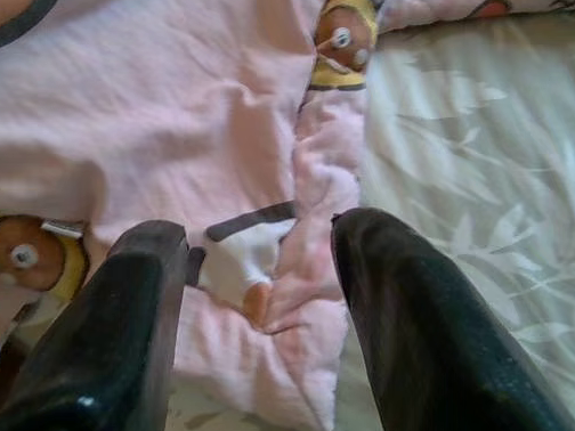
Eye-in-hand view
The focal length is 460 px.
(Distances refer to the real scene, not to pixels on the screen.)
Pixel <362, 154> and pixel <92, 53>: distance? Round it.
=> 7 inches
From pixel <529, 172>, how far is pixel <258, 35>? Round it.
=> 8 inches
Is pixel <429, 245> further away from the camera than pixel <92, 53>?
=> No
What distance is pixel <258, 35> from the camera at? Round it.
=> 11 inches
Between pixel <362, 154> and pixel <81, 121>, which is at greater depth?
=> Pixel <362, 154>
